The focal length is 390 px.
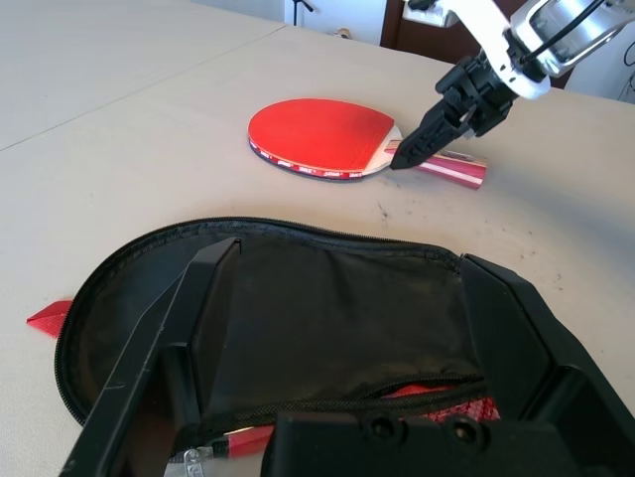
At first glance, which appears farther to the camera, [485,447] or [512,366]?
[512,366]

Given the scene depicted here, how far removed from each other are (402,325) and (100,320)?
0.19 meters

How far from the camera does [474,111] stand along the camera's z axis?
0.32 m

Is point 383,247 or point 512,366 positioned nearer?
point 512,366

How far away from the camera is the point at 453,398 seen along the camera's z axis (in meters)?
0.21

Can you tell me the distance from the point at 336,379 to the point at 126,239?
0.20 metres

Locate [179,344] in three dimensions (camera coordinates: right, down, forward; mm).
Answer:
(-28, 21, 78)

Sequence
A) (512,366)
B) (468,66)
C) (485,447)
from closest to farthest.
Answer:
(485,447)
(512,366)
(468,66)

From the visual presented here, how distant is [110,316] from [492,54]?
32.0cm

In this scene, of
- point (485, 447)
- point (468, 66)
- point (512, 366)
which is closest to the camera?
point (485, 447)

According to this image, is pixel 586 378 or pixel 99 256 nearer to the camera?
pixel 586 378

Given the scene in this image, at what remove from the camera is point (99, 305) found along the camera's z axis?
0.819 ft

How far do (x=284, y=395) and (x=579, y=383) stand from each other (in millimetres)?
173

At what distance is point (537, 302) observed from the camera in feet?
0.31

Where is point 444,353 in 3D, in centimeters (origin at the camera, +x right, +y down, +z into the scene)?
(7.9, 7.0, 24.3)

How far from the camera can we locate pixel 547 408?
8.2 cm

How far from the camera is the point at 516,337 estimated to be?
9.2cm

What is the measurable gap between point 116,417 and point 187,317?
2.5 cm

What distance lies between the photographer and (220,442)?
197mm

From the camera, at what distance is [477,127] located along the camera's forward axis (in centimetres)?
33.2

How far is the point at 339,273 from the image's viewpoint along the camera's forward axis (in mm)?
285

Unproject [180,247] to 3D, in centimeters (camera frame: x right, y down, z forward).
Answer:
(-10.0, 0.5, 28.6)

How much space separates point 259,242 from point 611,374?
0.838 feet
